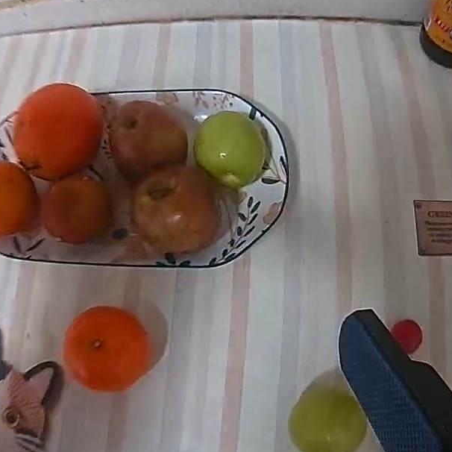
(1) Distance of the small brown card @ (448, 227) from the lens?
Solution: 33.4 centimetres
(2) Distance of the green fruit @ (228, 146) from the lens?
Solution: 33.6 centimetres
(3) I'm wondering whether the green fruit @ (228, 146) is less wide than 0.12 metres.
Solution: yes
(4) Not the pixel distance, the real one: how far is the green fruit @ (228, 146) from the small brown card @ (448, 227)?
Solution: 20.1 centimetres
